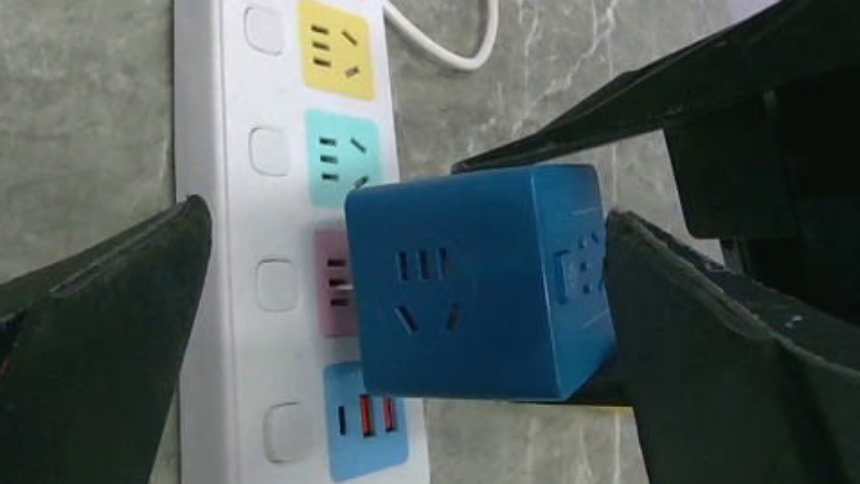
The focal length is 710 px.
Setting something down next to the blue cube plug @ (477, 267) but not between the white power strip @ (294, 457) and the blue cube plug @ (477, 267), which side of the blue cube plug @ (477, 267) should it go, left or right? Answer: right
To move the white power strip @ (294, 457) onto the spot of the blue cube plug @ (477, 267) by the shortest path, which way does it go in the image, right or left? Answer: right
If the photo were rotated 90 degrees clockwise, which would be further right: the white power strip @ (294, 457) or the blue cube plug @ (477, 267)? Answer: the blue cube plug
